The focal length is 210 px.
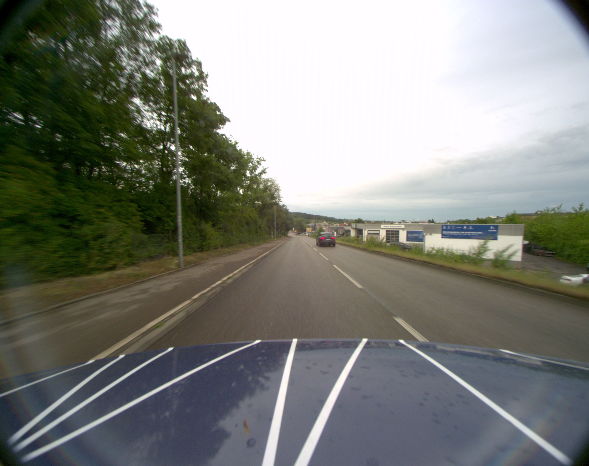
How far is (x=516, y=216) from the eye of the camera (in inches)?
2333

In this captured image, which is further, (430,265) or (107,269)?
(430,265)

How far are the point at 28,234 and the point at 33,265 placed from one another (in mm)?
1057

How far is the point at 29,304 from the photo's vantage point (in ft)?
13.8

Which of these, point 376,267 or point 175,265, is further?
point 376,267

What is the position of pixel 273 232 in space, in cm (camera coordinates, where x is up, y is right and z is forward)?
(83, -578, 5455)

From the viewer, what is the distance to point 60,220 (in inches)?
234

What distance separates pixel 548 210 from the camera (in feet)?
132

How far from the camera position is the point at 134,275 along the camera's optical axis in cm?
717

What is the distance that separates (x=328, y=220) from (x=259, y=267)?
3537 cm

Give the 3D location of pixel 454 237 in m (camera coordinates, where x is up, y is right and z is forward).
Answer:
(-0.26, 22.85, 29.74)

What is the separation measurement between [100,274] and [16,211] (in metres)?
2.71

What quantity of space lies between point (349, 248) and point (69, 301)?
19.0m

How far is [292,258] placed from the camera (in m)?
13.9

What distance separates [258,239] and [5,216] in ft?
97.6

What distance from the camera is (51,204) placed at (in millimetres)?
5570

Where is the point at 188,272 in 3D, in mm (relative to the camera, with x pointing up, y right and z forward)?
(-1488, -4368, 8429)

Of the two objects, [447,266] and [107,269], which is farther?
[447,266]

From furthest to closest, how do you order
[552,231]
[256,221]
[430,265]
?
1. [552,231]
2. [256,221]
3. [430,265]

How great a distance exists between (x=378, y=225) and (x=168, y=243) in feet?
164

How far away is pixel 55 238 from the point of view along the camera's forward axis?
549 cm

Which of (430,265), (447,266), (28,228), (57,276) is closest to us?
(28,228)

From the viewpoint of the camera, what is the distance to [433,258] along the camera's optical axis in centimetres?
1031
